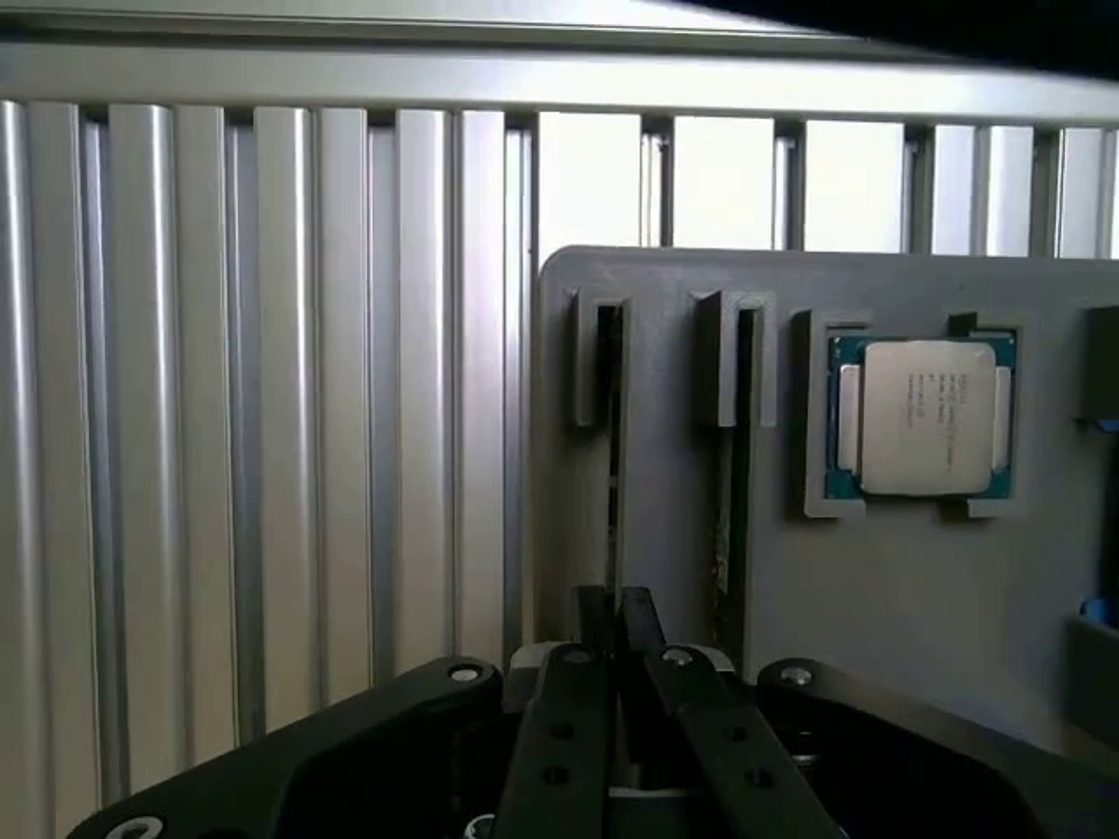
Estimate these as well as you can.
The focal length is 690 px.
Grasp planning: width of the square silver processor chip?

0.038 m.

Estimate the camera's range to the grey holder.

0.200 m.

